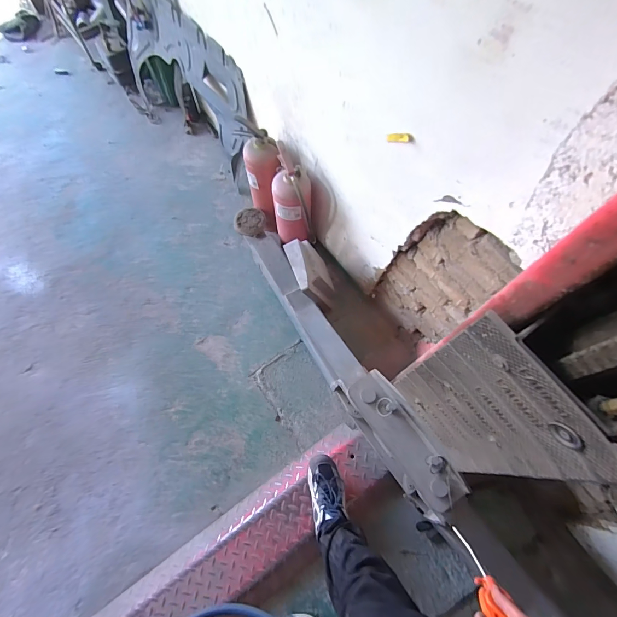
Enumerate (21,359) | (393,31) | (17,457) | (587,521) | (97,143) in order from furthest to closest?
(97,143) → (21,359) → (17,457) → (587,521) → (393,31)

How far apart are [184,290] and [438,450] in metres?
1.099

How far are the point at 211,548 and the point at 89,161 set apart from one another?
1.804 metres

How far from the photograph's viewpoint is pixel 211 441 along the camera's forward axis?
1.188m

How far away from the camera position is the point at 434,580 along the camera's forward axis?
1.050 meters

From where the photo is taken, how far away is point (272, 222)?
1.421m

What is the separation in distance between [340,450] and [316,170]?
36.43 inches

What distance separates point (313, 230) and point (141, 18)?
1.206 meters

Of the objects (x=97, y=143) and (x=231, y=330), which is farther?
(x=97, y=143)

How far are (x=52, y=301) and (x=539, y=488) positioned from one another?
6.241 feet

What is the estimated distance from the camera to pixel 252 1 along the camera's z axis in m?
0.969

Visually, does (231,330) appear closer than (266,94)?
No

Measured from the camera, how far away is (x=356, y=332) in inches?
54.49

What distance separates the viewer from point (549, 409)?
51.3cm

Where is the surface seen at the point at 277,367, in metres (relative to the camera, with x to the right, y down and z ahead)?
(-0.121, 0.226, 1.304)

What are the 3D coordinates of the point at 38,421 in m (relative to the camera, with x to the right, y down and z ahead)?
(-0.978, 0.411, 1.193)

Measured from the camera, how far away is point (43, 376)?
1.275m

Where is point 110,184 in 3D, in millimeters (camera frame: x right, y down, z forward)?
(-950, -589, 1655)

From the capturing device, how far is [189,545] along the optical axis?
1.050 m

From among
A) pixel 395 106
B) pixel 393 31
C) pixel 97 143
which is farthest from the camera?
pixel 97 143

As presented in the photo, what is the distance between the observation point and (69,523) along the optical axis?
107.6cm

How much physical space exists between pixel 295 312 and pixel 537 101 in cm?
90.8

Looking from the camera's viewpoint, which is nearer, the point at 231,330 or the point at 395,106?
the point at 395,106
